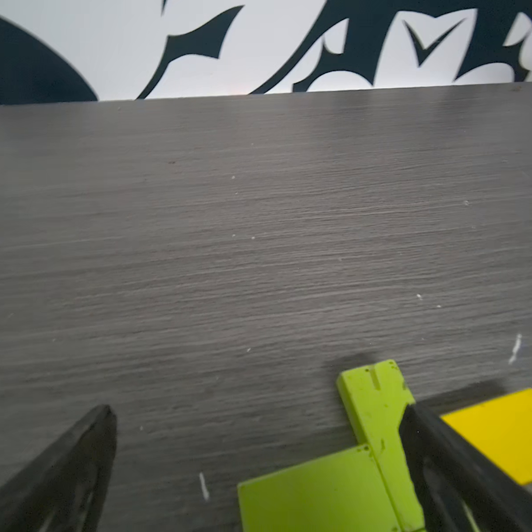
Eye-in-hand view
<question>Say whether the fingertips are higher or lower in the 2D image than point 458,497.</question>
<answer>higher</answer>
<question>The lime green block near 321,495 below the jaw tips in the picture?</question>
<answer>yep</answer>
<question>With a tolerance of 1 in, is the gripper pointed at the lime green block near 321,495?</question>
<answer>nope</answer>
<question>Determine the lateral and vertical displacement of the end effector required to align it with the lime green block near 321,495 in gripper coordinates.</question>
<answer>right: 1.1 in, then down: 2.1 in</answer>
